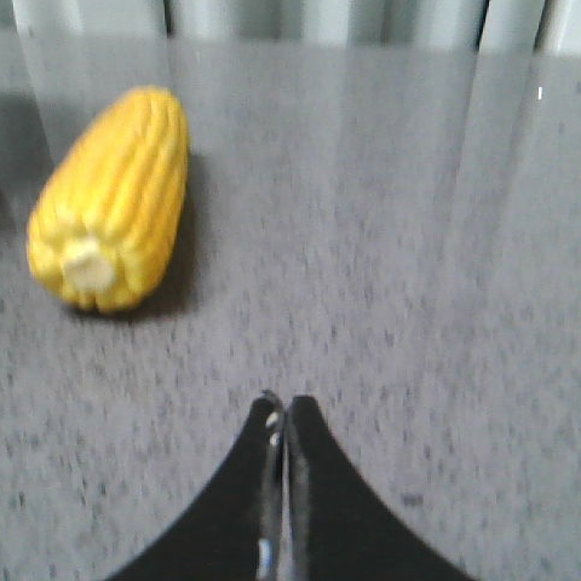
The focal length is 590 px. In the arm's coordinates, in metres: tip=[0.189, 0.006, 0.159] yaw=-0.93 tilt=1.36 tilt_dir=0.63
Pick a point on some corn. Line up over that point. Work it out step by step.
Corn: pixel (116, 194)
Where the gripper would land: below the picture
Offset right in the picture ≈ -0.058 m
Offset up in the picture ≈ 0.118 m
Picture right, in the arm's axes = (cos(yaw), sin(yaw)) = (cos(-0.93), sin(-0.93)) = (0.598, -0.802)
Picture up, in the arm's axes = (-sin(yaw), cos(yaw)) = (0.802, 0.598)
Move = offset right × picture right + offset up × picture up = -0.058 × (0.598, -0.802) + 0.118 × (0.802, 0.598) = (0.060, 0.117) m
Goal = tip + move = (0.189, 0.006) + (0.060, 0.117) = (0.249, 0.123) m
Length of the move = √(0.060² + 0.117²) = 0.131 m
Lined up before moving (within 0.02 m)? 0.131 ≥ 0.02, so no
